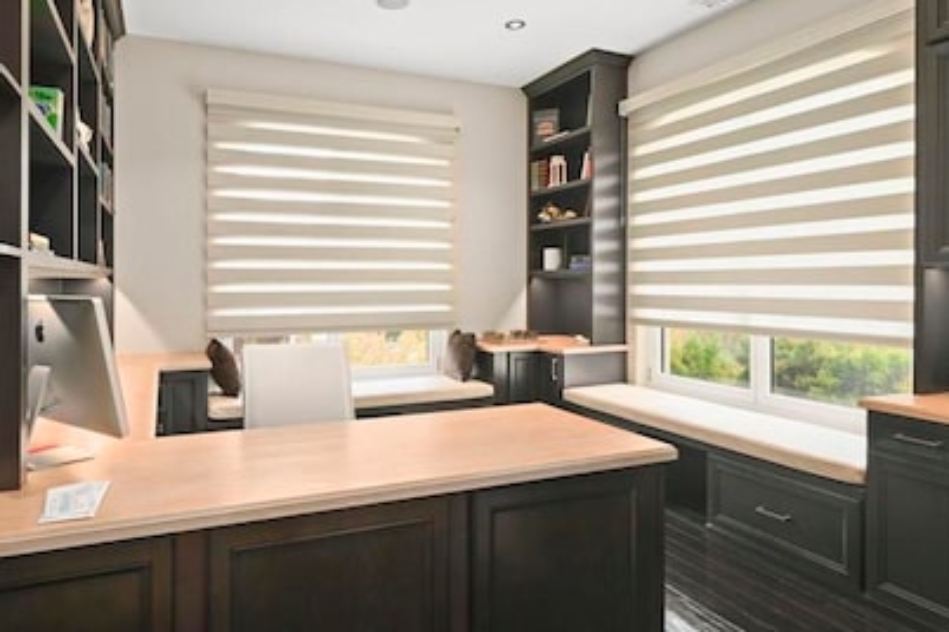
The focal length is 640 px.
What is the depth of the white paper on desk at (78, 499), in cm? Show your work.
Opposite edges: (39, 522), (109, 482)
True size ~ 17.0 cm
Size in pixels = sqrt((109 - 39)**2 + (522 - 482)**2) = 81 px
Distance = focal length * true size / size in pixels = 640 * 17.0 / 81 = 134.3 cm
